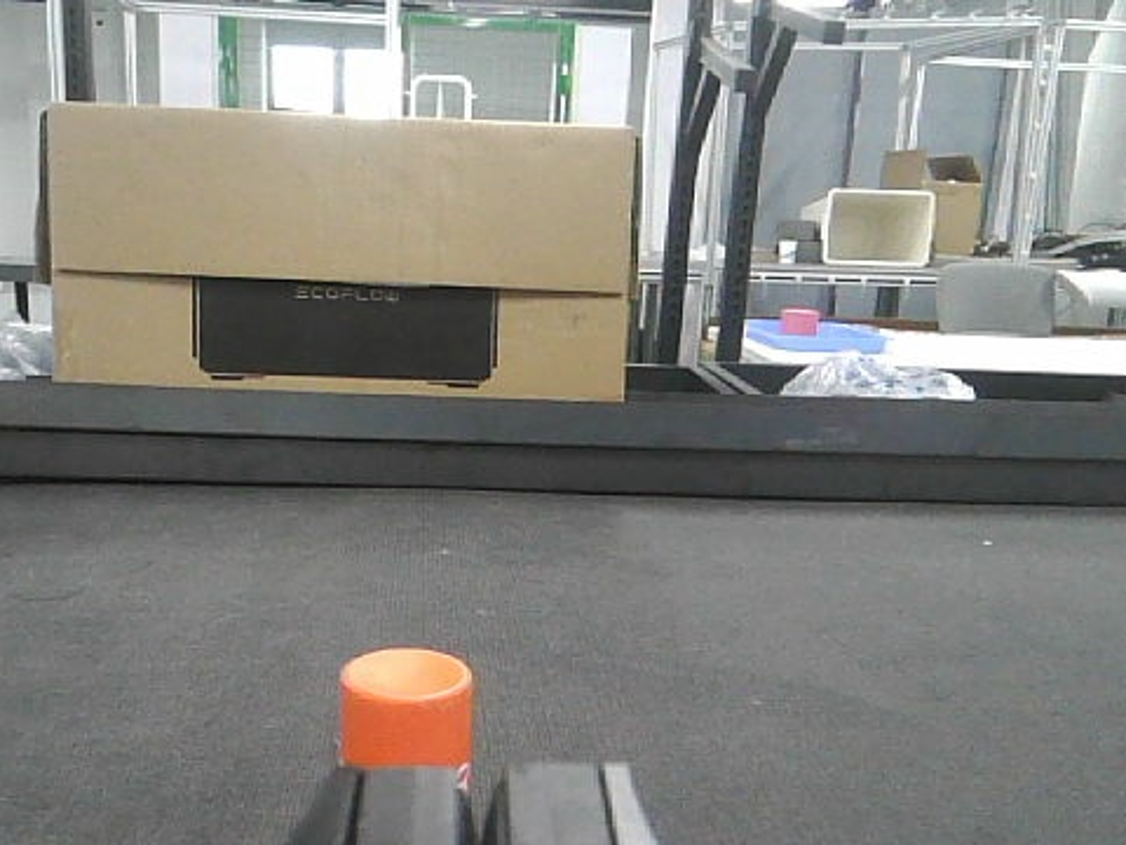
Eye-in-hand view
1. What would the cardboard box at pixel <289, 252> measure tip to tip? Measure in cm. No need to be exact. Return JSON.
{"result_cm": 44}
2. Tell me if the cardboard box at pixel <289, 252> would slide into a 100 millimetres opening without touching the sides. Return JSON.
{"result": false}
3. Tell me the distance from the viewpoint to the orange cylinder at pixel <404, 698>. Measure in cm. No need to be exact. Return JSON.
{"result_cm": 36}
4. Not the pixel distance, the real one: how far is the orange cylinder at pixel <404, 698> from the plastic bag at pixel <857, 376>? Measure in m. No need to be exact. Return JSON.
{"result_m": 1.38}
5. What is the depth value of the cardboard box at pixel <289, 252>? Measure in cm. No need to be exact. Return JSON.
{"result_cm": 88}
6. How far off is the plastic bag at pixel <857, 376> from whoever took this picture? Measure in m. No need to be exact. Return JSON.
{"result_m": 1.59}
